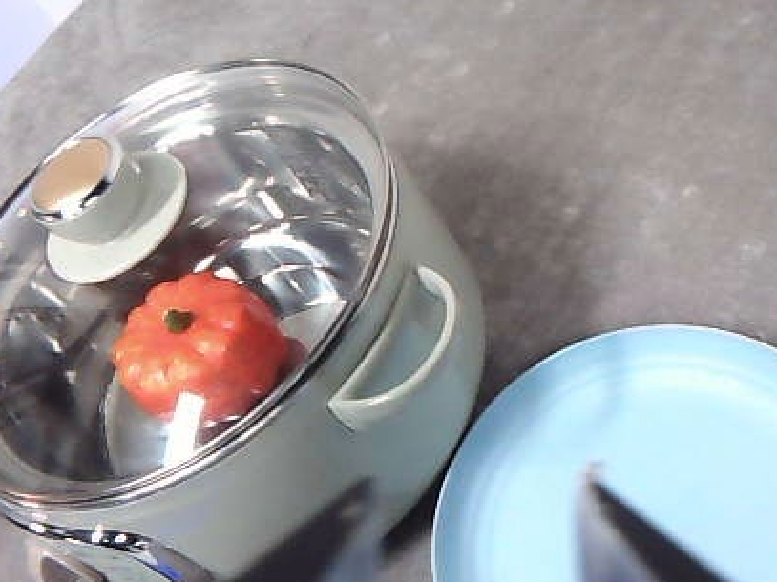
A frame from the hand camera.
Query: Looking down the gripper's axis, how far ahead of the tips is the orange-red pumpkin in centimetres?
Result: 26.0
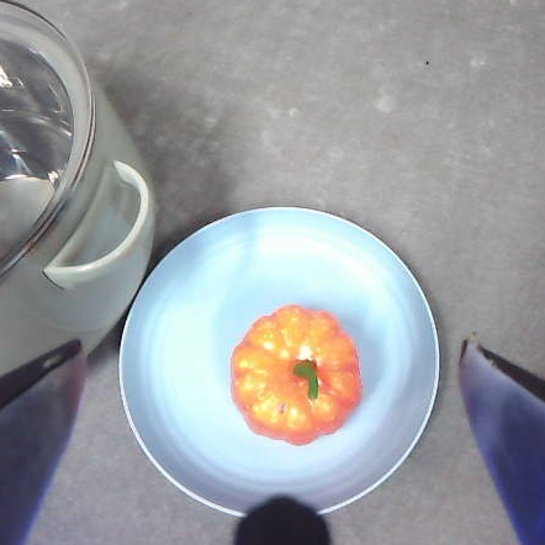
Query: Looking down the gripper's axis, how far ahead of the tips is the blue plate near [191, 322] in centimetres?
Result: 22.6
